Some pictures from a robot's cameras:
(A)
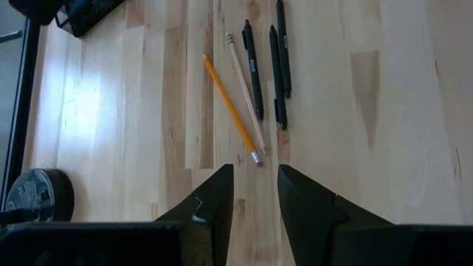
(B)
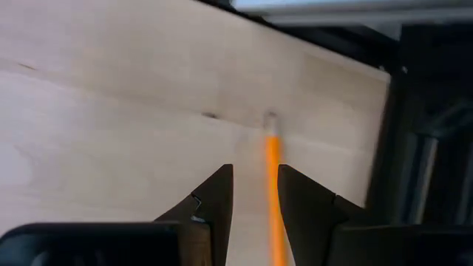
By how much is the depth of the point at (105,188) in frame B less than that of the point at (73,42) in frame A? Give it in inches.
14.3 inches

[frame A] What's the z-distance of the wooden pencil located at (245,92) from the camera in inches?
about 12.8 inches

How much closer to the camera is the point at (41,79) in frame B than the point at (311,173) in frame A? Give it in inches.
7.4 inches

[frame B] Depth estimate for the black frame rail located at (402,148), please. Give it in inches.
about 5.9 inches

